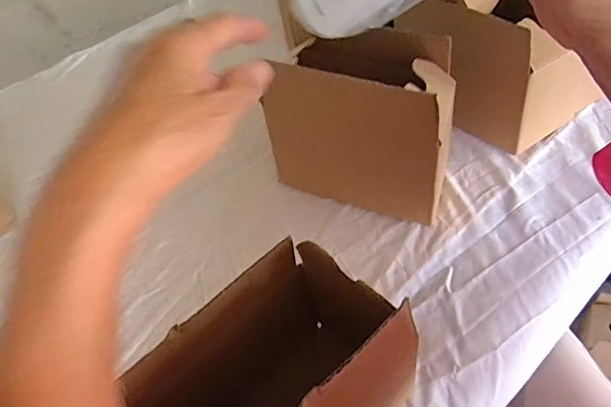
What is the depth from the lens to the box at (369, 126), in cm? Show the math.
Opposite edges: (382, 28), (382, 215)
Physical size across the view ≈ 18.4 cm
Size in pixels = 215 − 28 = 187 px
Focal length ≈ 480 px
Depth = focal length × physical size / size in pixels = 480 × 18.4 / 187 = 47.2 cm
